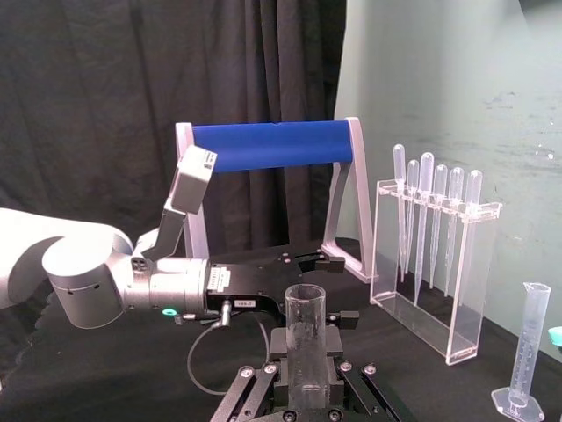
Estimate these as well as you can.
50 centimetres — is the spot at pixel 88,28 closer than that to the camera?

no

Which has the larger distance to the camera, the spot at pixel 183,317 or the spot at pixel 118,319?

That would be the spot at pixel 118,319.

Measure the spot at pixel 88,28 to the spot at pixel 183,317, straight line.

Best guess: 100.9 centimetres.

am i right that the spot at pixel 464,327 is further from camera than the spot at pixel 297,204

no

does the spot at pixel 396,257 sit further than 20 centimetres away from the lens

yes

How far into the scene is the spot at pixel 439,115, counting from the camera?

It's 88.4 centimetres away.

